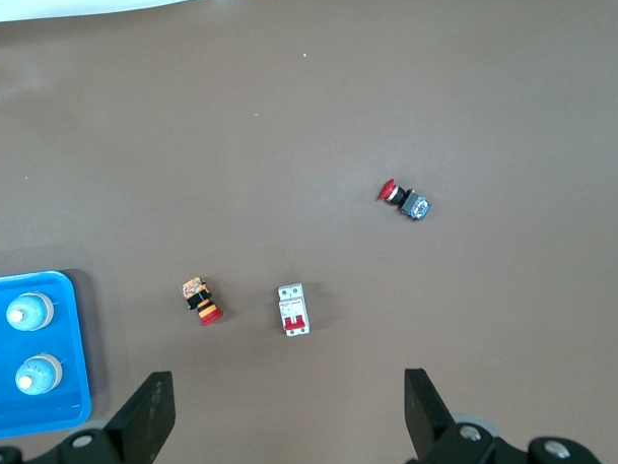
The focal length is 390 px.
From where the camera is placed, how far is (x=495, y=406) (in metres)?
0.651

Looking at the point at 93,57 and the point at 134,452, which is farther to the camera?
the point at 93,57

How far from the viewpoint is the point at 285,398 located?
26.05 inches

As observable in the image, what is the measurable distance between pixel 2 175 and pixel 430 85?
738 millimetres

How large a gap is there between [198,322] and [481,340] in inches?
18.79

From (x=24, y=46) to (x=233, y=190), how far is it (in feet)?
1.406

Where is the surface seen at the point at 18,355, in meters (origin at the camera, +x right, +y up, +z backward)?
(-0.498, -0.213, -0.674)

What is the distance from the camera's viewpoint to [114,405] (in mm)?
671

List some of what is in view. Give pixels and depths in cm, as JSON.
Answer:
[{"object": "bells", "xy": [28, 311], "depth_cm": 63.3}]

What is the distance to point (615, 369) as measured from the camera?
0.645 meters

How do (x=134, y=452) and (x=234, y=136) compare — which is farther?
(x=234, y=136)

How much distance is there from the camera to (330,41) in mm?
650

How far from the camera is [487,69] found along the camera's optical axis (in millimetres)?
642

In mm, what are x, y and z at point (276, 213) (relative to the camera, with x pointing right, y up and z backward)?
(-54, 30, -657)

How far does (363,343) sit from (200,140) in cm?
43.7

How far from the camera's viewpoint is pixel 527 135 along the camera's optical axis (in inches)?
25.27

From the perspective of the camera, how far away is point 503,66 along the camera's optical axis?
2.103 feet
